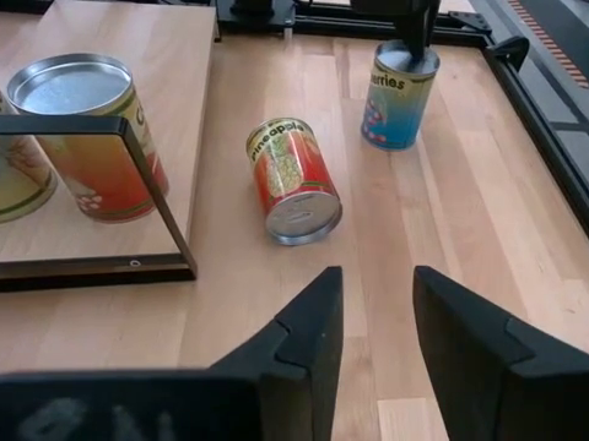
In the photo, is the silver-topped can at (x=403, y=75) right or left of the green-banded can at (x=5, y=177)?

right

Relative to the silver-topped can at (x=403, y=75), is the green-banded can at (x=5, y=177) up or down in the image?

down

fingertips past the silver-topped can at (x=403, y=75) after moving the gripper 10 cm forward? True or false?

False

